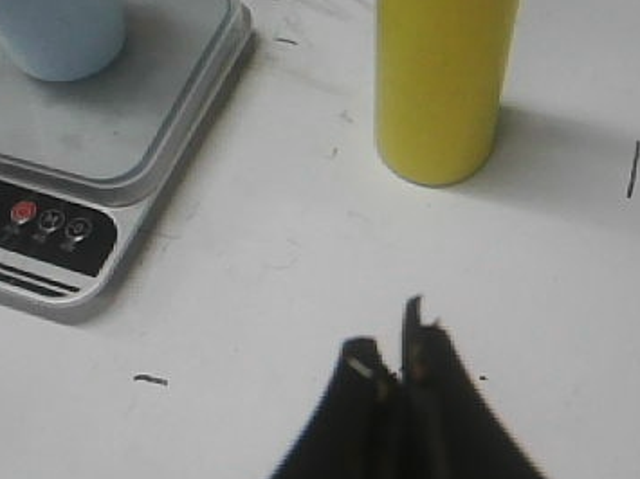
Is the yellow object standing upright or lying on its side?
The yellow object is standing upright.
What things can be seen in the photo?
A scale, a light blue cup-like object, a yellow cylinder and dark gripper tips.
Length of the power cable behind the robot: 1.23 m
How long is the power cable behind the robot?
1.23 m
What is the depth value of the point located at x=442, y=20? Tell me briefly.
Roughly 34.8 centimetres from the viewpoint.
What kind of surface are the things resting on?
A white surface with small black marks.
